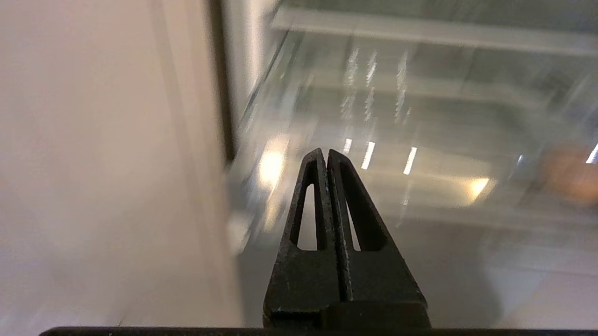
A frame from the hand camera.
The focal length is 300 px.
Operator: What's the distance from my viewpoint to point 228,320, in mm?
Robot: The camera is 1006 millimetres from point 228,320.
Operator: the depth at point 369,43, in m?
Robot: I'd estimate 0.492 metres.
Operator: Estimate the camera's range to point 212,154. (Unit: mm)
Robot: Approximately 588 millimetres.
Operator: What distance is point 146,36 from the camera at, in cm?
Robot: 45.4 centimetres or so.
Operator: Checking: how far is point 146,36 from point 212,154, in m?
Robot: roughly 0.228 metres
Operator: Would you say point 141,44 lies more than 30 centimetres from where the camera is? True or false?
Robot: True.
